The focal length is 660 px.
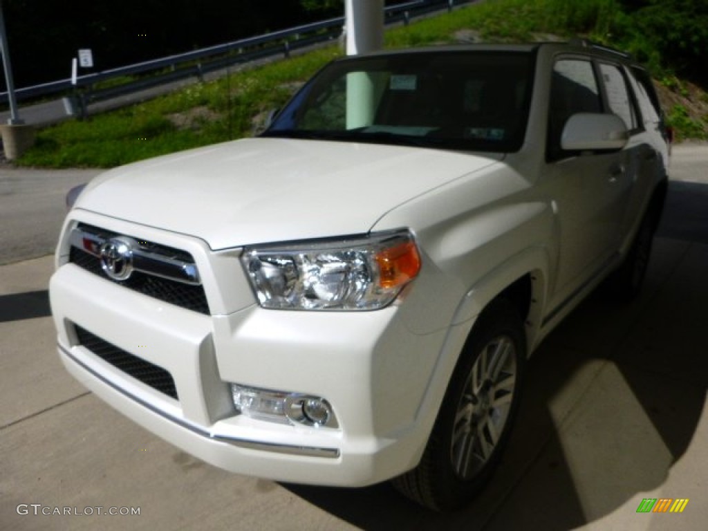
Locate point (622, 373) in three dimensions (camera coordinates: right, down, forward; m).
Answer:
(1.53, 0.61, 3.77)

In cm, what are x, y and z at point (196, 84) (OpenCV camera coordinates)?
(-430, -496, 1812)

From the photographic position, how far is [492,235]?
7.76 feet

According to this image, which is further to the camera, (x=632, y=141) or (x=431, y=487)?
(x=632, y=141)

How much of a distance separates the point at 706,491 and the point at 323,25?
76.7 ft

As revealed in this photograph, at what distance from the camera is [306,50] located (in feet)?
73.2

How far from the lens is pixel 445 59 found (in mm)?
3506

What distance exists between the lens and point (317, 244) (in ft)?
6.66

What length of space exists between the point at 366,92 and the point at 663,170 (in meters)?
2.46

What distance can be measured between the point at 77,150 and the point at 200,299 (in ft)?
40.5

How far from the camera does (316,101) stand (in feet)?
12.6

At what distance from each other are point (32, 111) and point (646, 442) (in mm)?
18403

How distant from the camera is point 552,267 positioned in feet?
9.43

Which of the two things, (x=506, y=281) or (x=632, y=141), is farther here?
(x=632, y=141)

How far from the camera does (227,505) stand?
2.64 metres

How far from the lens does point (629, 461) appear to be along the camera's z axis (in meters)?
2.94

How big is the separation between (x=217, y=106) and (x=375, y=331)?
1448cm

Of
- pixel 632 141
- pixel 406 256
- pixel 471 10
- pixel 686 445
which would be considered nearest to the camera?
pixel 406 256

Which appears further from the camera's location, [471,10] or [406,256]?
[471,10]

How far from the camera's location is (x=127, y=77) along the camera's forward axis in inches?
876

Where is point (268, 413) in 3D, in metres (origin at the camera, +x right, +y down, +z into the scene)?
(-0.27, 0.46, 2.08)

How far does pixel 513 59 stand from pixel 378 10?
4.00 m

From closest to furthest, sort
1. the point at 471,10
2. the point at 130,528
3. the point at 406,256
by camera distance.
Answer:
the point at 406,256
the point at 130,528
the point at 471,10
